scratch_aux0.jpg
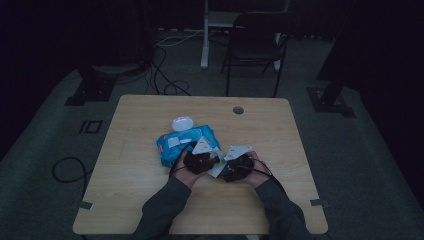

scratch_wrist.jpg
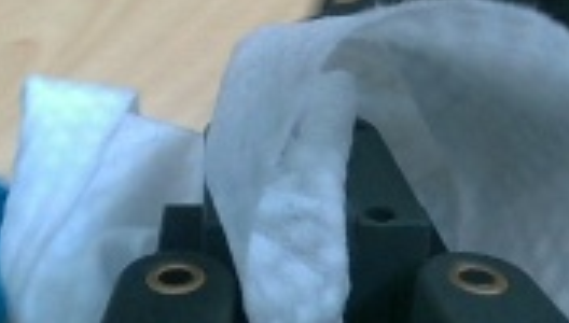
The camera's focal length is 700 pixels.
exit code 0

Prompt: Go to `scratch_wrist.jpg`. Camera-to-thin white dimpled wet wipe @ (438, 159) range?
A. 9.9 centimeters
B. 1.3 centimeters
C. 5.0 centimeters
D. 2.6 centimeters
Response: A.

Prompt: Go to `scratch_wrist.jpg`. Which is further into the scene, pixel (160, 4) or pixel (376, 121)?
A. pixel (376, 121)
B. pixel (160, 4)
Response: B.

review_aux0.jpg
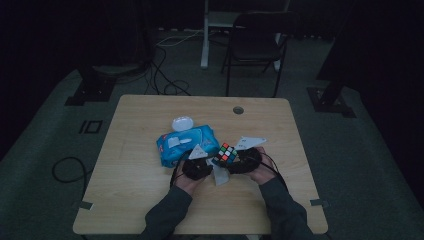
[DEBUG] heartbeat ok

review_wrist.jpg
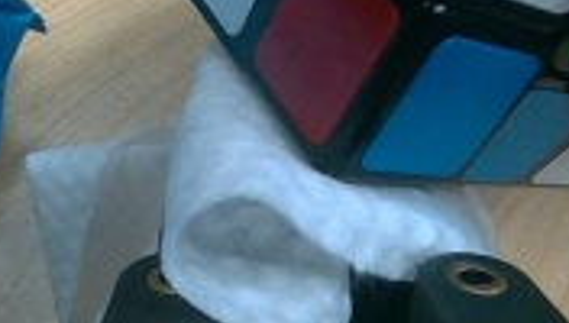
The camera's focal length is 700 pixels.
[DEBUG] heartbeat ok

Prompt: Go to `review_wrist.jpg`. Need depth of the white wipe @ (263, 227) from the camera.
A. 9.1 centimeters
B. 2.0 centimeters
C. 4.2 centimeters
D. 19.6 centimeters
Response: A.

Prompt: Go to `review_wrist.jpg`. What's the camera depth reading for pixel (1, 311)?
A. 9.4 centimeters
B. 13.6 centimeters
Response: B.

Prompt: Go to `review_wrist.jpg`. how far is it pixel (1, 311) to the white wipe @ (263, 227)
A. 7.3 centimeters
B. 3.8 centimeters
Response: A.

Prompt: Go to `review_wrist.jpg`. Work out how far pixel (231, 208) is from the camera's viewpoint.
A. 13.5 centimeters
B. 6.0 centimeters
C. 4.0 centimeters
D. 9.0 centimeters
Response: D.

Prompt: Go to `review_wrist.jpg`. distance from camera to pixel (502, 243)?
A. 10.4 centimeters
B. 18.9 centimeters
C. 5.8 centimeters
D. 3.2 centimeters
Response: B.

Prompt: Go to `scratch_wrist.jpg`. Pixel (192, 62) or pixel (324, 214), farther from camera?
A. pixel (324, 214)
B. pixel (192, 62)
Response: B.

